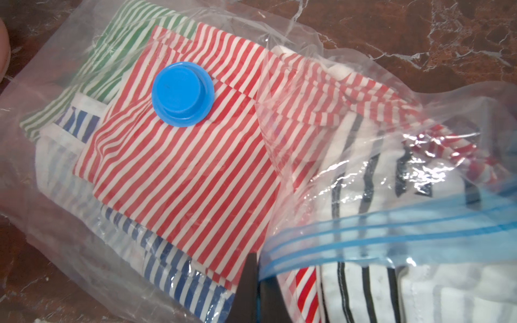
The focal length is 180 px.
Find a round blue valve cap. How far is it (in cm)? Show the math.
Location: (182, 94)
Opposite edges: (183, 62), (183, 126)
Size in the image = 126 - 62 = 64 px
True size: about 5.0 cm
Distance = focal length * true size / size in the image = 180 * 5.0 / 64 = 14.1 cm
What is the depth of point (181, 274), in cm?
14.1
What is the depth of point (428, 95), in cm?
18.1
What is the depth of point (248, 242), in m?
0.14
